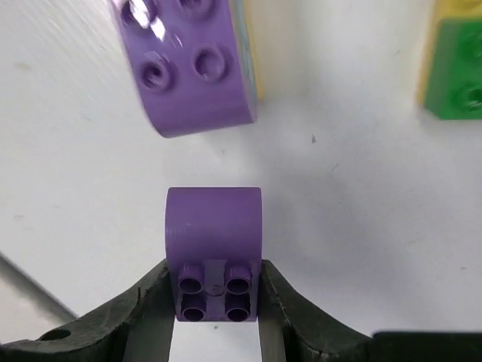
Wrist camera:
Any idea how wide the purple brick at (213, 222) is? A rough figure will do. Spell it out.
Three centimetres.
What is the distance between the camera and the purple brick at (213, 222)? A rough figure will do. Spell it out.
Twelve centimetres.
